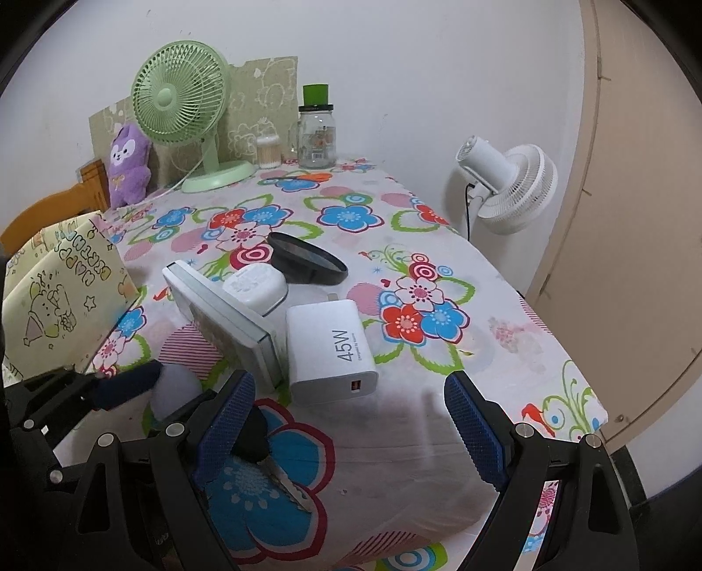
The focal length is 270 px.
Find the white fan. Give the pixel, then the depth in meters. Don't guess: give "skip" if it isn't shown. (x=504, y=185), 0.575 metres
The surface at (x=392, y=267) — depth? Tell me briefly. Maybe 0.247 metres.
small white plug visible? yes
